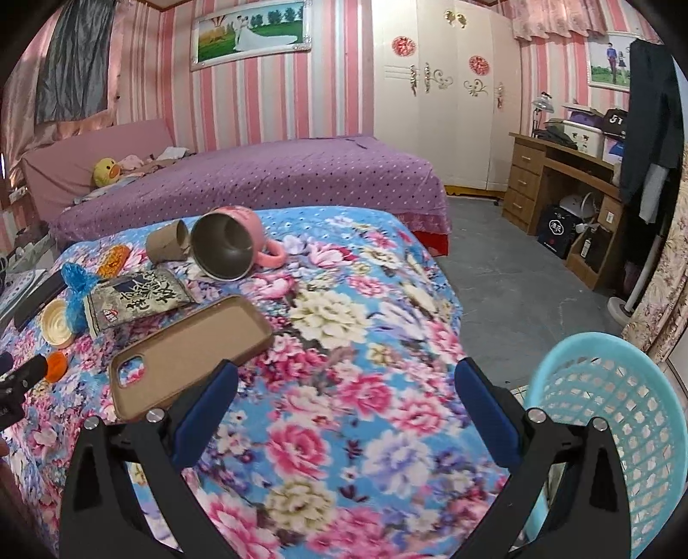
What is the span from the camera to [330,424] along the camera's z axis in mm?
140

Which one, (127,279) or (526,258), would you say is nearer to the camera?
(127,279)

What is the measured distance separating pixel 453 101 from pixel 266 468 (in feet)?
8.685

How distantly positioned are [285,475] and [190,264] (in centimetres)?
27.5

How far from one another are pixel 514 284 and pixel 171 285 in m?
1.341

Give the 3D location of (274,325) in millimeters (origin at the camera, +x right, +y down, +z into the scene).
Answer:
(-57, 35, 211)

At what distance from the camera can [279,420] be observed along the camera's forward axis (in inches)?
5.62

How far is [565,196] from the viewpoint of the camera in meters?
1.395

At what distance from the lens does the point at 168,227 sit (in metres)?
0.285

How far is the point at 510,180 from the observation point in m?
1.746

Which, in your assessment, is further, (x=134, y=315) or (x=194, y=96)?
(x=194, y=96)

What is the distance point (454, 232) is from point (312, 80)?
2110 mm

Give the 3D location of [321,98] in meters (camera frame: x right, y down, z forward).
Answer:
(-0.243, -1.909, 2.261)

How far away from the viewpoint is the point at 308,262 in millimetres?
287

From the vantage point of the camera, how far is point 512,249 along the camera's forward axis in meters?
1.428

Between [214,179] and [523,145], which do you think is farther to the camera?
[523,145]

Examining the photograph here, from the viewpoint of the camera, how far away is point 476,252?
1382 millimetres
